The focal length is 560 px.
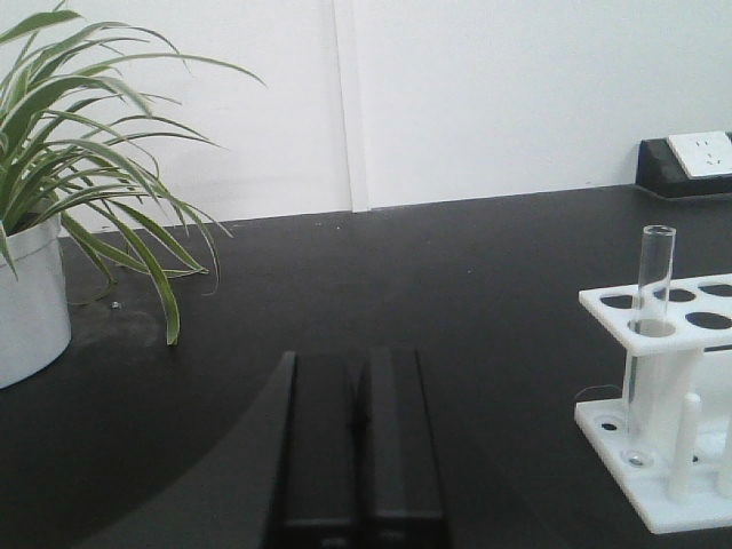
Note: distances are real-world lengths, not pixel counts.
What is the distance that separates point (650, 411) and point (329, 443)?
0.313 metres

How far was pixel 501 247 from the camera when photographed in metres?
0.683

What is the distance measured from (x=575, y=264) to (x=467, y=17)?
0.389 metres

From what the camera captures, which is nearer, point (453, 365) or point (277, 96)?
point (453, 365)

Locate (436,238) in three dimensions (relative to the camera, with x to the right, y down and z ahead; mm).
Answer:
(107, -15, 725)

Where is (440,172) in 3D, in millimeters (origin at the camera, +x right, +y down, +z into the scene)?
(134, -120, 865)

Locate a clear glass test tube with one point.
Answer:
(654, 276)

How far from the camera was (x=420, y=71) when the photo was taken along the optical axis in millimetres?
811

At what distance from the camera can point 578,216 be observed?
76.2 centimetres

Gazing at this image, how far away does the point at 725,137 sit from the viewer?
841 millimetres

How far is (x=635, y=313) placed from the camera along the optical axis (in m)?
0.318

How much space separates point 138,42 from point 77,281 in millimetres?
337

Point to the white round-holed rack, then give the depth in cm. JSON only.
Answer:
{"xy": [658, 503], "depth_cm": 30.8}

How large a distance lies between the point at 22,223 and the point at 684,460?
0.506 metres

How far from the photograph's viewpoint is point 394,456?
0.082 metres

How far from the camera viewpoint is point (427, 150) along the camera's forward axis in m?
0.852

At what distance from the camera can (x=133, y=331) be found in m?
0.555

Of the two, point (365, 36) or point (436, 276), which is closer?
point (436, 276)

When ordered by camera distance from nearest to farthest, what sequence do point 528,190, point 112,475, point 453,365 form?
point 112,475 < point 453,365 < point 528,190
